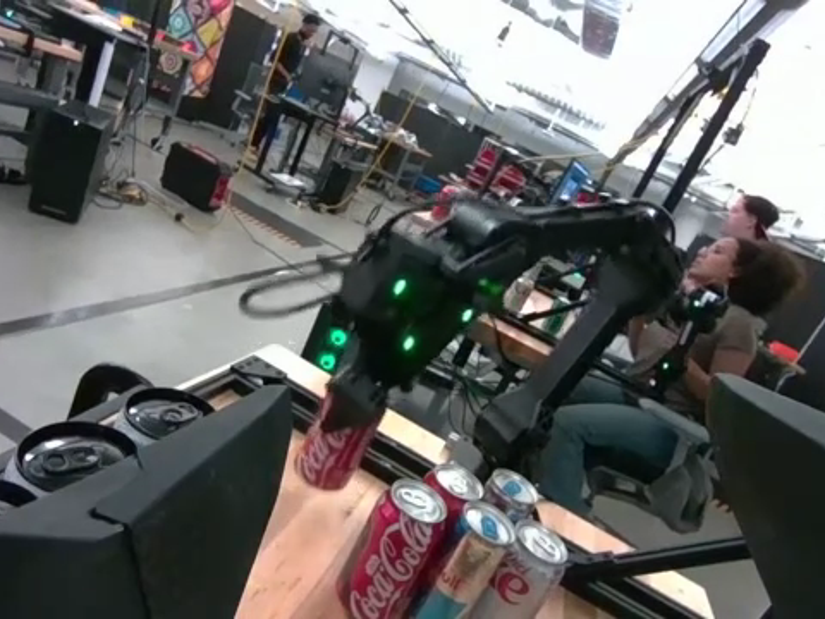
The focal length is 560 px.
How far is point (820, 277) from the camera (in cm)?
361.9
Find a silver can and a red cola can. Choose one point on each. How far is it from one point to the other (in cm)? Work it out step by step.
Silver can: at (507, 492), depth ≈ 55.7 cm
Red cola can: at (332, 449), depth ≈ 59.0 cm
Offset in the image plane ≈ 18.5 cm
Depth offset = 59.0 - 55.7 = 3.3 cm
Distance = √(offset in the image plane² + depth offset²) = √(18.5² + 3.3²) = 18.8 cm
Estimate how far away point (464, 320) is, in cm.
51.2
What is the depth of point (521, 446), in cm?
65.7
